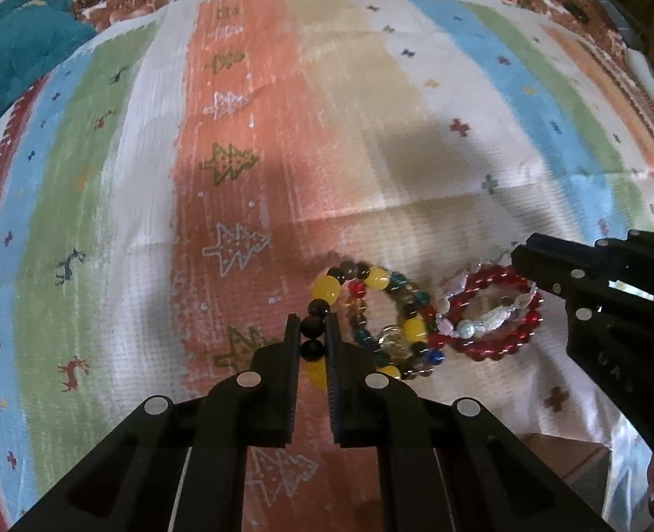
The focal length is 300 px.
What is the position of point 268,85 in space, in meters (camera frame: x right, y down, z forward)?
(-0.051, -0.159, 0.226)

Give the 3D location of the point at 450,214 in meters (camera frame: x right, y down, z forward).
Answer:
(0.087, -0.035, 0.194)

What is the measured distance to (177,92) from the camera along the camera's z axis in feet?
0.728

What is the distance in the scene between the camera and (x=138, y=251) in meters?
0.173

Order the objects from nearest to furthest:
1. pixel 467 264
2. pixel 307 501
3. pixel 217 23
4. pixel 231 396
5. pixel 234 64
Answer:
pixel 231 396 → pixel 307 501 → pixel 467 264 → pixel 234 64 → pixel 217 23

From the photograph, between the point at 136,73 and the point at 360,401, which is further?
the point at 136,73

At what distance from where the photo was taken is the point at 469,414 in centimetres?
6.5

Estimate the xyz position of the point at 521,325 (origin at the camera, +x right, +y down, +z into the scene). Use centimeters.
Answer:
(13.2, 4.2, 16.9)

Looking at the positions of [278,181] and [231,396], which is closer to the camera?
[231,396]

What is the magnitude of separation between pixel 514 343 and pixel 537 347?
0.026m

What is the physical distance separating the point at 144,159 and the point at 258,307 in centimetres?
15.7

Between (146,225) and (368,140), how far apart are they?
6.86 inches

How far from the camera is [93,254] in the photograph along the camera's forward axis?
0.561 feet

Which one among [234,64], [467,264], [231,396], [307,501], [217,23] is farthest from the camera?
[217,23]

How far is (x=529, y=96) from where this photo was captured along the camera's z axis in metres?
0.245

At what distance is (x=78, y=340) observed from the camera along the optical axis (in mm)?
151

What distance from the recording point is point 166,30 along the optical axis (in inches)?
10.36

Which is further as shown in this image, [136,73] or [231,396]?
[136,73]

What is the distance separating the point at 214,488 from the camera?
43mm

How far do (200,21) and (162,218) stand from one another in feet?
1.000

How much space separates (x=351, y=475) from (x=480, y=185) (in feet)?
0.710

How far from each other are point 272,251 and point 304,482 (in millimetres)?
139

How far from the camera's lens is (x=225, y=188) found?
19.2cm
